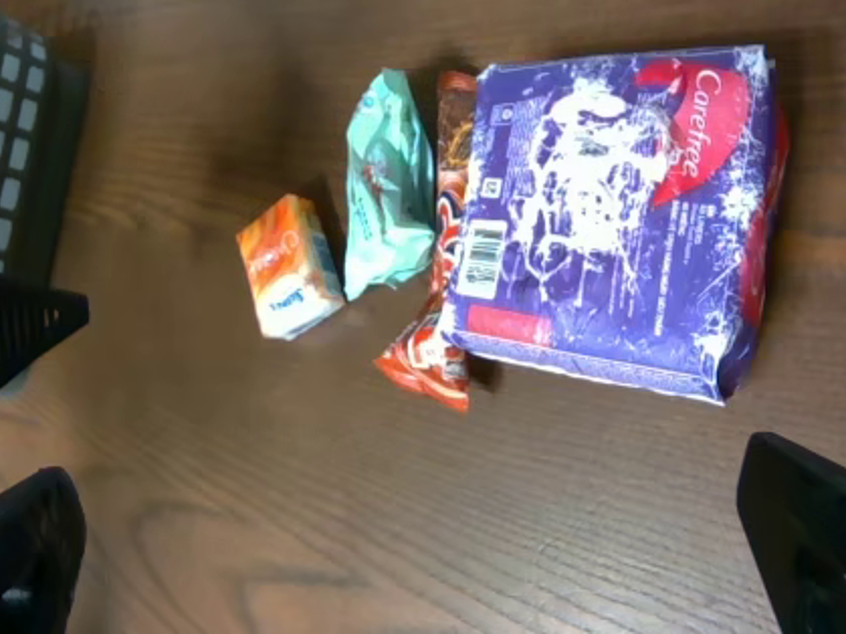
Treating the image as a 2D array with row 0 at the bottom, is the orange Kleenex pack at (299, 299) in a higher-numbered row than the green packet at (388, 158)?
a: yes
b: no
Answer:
b
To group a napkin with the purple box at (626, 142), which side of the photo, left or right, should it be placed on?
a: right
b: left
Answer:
a
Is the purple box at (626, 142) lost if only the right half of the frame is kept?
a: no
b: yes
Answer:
a
